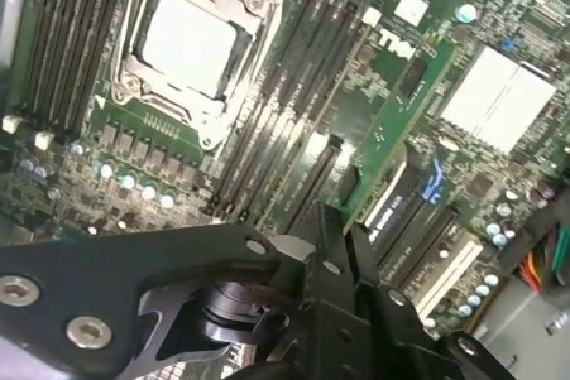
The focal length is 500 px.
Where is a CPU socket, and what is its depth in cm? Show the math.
Pixel: (199, 28)
Endpoints: (120, 35), (262, 65)
Span in the image = √((262 - 120)² + (65 - 35)²) = 145 px
Physical span ≈ 7.9 cm
Depth = focal length · physical span / span in the image = 500 · 7.9 / 145 = 27.2 cm
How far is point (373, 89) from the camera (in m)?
0.27
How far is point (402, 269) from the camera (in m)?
0.33
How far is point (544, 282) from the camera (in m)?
0.27
